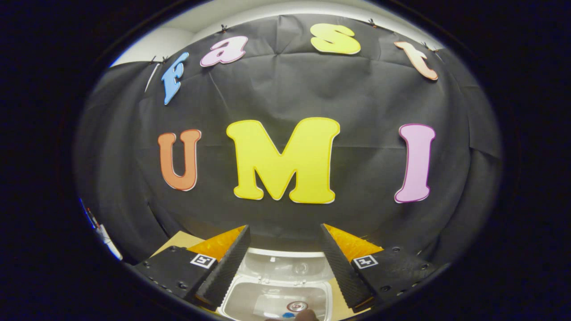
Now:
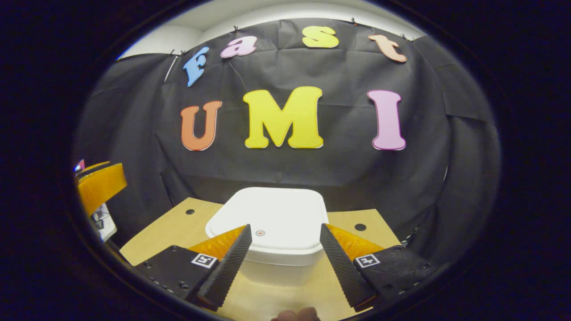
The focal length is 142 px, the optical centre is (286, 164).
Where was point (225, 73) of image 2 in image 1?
[205, 89]
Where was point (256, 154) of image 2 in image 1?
[249, 206]
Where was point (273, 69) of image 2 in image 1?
[268, 86]
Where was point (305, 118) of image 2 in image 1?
[313, 167]
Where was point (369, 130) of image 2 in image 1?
[394, 180]
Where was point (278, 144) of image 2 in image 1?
[276, 197]
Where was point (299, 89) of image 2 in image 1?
[306, 122]
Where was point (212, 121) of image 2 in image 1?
[192, 157]
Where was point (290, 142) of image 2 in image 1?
[292, 196]
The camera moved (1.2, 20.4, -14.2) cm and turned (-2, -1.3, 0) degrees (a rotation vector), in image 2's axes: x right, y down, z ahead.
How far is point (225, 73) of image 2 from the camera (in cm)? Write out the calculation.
Match in image 1: (205, 89)
Lens distortion: too large to triangulate
Depth ≈ 55.8 cm
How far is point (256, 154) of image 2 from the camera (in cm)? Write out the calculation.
Match in image 1: (249, 206)
Lens distortion: too large to triangulate
Depth ≈ 62.8 cm
